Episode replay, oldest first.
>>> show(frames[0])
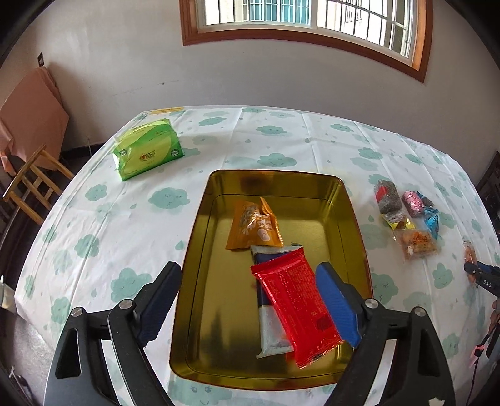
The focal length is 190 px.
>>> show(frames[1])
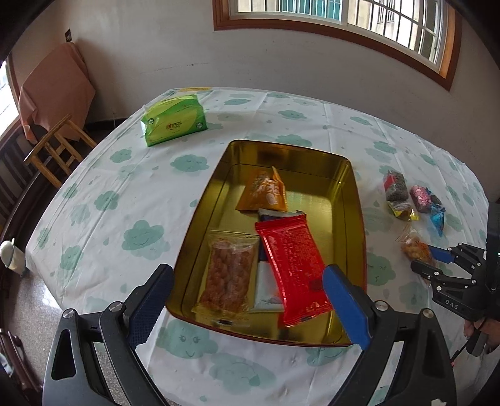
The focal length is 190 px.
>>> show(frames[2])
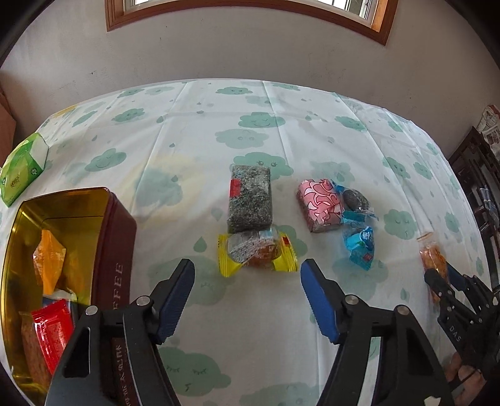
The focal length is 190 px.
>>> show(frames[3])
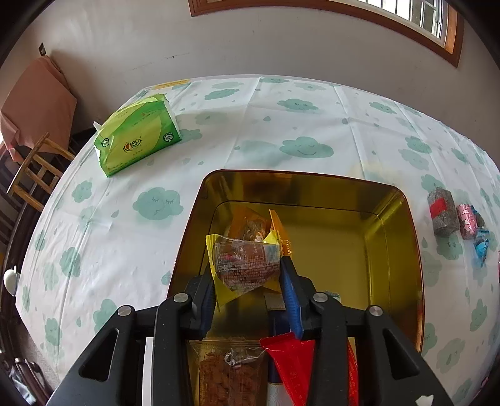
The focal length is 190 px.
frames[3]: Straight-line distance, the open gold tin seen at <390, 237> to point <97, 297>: 31.3 centimetres.
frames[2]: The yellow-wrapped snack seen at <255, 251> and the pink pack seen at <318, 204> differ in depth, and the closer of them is the yellow-wrapped snack.
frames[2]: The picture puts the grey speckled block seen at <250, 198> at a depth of 15.7 centimetres.
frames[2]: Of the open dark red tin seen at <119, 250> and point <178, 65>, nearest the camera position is the open dark red tin seen at <119, 250>.
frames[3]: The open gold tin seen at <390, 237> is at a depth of 14.6 centimetres.
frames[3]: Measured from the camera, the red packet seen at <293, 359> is 9.4 centimetres away.
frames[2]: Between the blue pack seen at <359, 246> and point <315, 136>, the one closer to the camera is the blue pack seen at <359, 246>.
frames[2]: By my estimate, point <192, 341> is 11.9 centimetres from the camera.
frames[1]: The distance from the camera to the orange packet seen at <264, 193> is 23.7 centimetres.
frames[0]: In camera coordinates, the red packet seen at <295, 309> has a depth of 15.5 centimetres.
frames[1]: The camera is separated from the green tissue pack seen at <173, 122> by 33.1 centimetres.
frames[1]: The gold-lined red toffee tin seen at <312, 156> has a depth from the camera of 25.7 centimetres.
